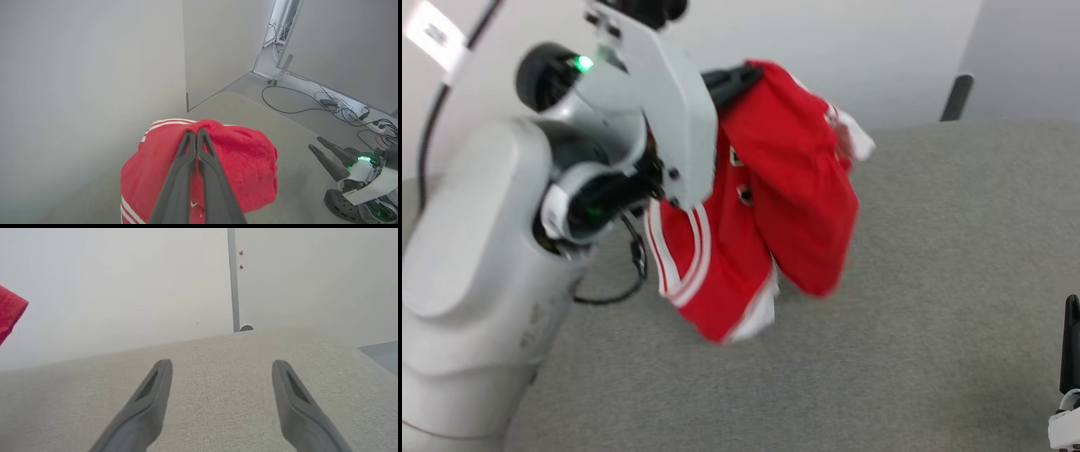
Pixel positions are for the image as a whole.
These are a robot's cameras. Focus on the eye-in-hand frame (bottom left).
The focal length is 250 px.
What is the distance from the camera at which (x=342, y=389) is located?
1.080 feet

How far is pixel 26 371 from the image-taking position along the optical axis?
47.2 cm

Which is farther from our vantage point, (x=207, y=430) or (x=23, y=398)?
(x=23, y=398)

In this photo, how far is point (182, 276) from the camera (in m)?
0.631

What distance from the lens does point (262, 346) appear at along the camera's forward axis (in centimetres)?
44.8

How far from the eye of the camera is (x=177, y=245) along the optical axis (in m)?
0.597

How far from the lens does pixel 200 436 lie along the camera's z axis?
28.3 centimetres

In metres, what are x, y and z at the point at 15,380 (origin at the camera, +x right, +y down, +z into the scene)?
(-0.298, 0.065, 0.440)

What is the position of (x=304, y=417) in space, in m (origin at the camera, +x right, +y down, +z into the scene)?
(0.032, 0.024, 0.076)

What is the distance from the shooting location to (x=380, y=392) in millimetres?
317

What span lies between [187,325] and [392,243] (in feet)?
2.089

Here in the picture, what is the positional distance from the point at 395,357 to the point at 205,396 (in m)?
0.837

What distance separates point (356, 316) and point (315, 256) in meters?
0.255

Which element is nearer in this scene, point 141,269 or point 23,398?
point 23,398

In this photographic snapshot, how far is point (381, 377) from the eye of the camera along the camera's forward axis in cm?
34.5

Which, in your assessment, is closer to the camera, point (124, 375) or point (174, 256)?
point (124, 375)

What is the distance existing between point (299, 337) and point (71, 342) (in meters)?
0.542
